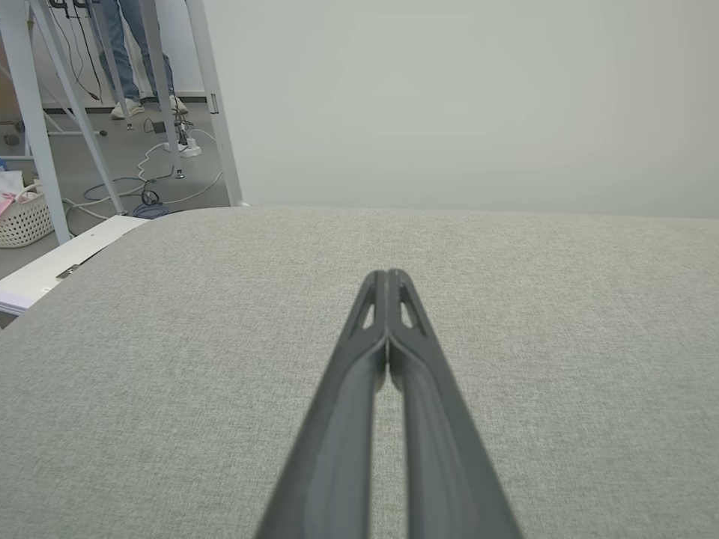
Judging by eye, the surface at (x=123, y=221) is 35.9 inches from the camera.
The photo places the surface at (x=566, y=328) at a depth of 10.9 inches.
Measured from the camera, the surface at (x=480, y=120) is 24.6 inches away.
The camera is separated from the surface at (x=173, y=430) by 9.0 inches.
